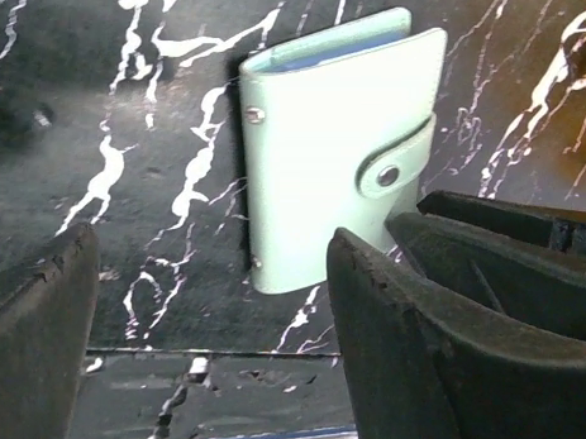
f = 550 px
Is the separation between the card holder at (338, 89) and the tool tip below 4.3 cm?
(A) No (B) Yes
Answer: (A)
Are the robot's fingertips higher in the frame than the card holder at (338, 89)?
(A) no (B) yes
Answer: (A)
